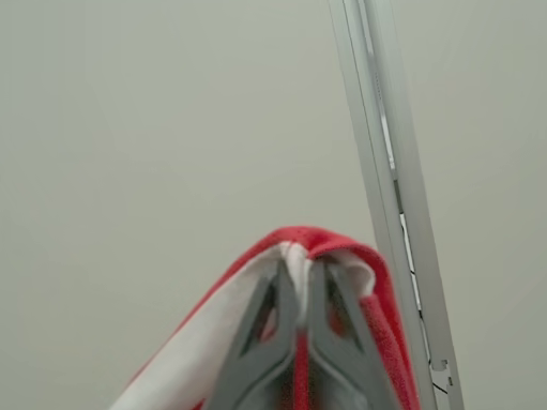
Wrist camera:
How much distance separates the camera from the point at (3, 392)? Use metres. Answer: Approximately 0.869 m.
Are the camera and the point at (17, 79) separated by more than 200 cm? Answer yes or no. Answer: No.
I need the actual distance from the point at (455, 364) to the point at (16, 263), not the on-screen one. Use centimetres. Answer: Approximately 64.7 cm.
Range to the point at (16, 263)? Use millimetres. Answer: Approximately 824 mm.
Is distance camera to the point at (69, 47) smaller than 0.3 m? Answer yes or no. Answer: No.
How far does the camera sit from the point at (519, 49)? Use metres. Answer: Approximately 0.569 m.
